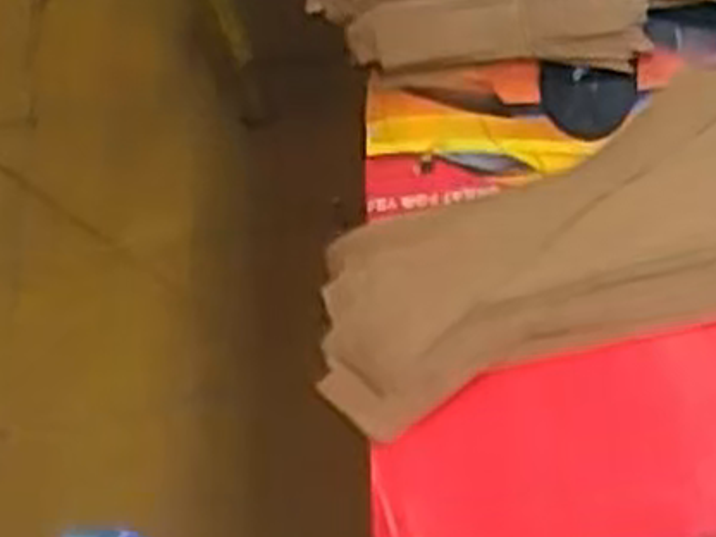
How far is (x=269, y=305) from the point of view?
1.521 m

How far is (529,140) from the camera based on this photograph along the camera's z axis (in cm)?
62.6

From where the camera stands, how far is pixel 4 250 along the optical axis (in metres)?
1.649

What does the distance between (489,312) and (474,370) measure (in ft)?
0.085

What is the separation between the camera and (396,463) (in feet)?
1.894

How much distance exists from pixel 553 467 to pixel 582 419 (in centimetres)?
2.5

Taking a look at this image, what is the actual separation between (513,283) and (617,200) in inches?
2.30

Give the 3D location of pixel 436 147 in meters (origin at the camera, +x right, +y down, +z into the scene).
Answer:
(0.037, -0.057, 0.638)

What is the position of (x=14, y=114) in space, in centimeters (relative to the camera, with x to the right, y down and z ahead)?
(-40.6, -18.7, 172.9)

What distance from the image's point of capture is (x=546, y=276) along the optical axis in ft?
1.846

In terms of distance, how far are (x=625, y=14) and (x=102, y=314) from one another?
1048mm

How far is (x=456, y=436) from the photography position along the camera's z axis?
0.577m

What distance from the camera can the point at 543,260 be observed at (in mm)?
564

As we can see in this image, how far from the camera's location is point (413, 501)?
1.900 ft

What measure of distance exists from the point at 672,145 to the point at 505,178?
0.267ft

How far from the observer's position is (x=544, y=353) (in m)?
0.568

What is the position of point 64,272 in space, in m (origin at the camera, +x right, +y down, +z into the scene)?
(-0.325, 0.004, 1.615)
